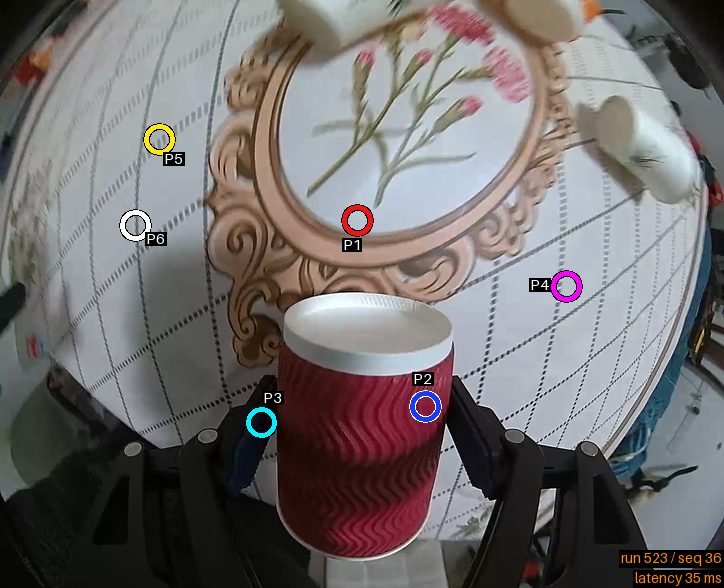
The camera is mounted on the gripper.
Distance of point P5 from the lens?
4.1 inches
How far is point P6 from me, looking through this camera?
4.6 inches
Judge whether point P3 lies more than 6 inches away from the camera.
No
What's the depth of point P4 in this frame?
5.5 inches
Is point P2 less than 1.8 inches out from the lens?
No
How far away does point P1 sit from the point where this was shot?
4.9 inches
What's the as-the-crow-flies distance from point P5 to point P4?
10.2 inches
